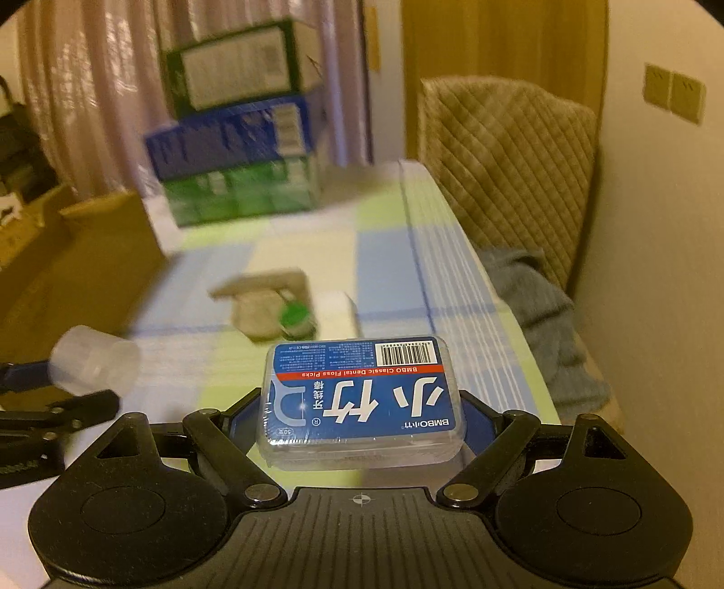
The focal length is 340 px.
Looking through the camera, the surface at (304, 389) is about 12.0cm away.
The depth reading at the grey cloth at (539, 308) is 61.0cm.
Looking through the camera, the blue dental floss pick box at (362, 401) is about 11.7cm away.
